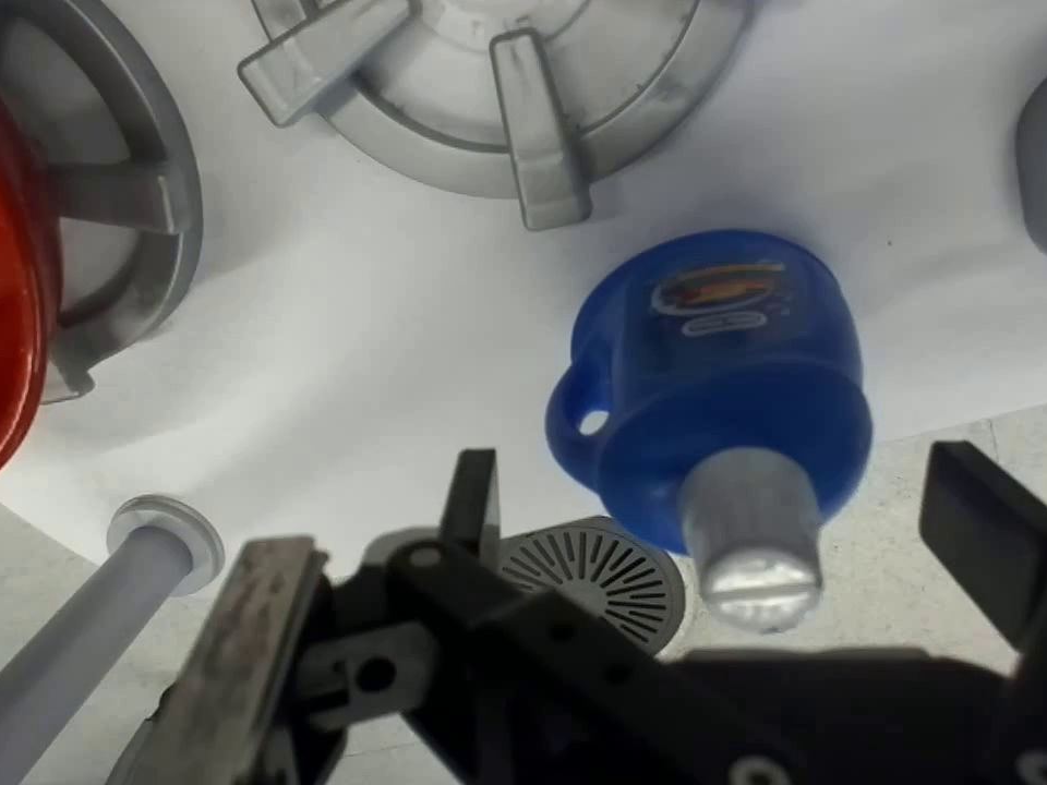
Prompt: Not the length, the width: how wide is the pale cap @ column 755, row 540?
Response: 2.2 cm

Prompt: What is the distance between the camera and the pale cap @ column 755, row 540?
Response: 12.2 cm

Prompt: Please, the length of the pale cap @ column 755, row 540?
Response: 3.1 cm

